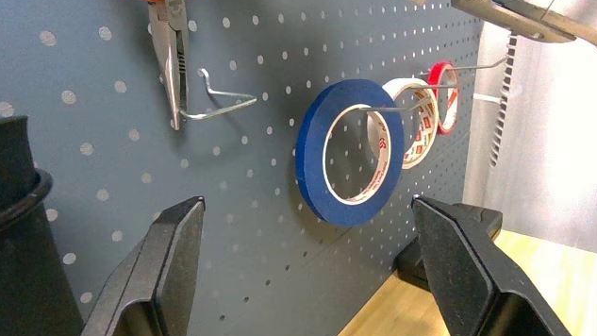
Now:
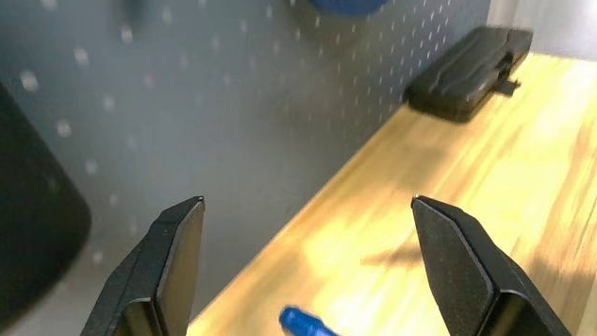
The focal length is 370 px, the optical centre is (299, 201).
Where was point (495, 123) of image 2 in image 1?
hidden
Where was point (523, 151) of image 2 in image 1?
hidden
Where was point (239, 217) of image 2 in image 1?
out of view
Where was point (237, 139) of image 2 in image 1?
[243, 322]
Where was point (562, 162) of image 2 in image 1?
out of view
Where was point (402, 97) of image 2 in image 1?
[391, 267]
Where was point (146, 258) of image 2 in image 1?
on the gripper
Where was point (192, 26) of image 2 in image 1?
[220, 237]
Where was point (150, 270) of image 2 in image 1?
on the gripper
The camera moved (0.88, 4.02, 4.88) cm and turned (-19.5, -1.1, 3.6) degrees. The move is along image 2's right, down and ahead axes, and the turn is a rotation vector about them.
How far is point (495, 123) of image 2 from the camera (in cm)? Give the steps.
Match in image 1: hidden, so can't triangulate
Depth by eye ~ 45.3 cm
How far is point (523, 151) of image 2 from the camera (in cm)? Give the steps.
Match in image 1: hidden, so can't triangulate
Depth by eye ~ 40.8 cm
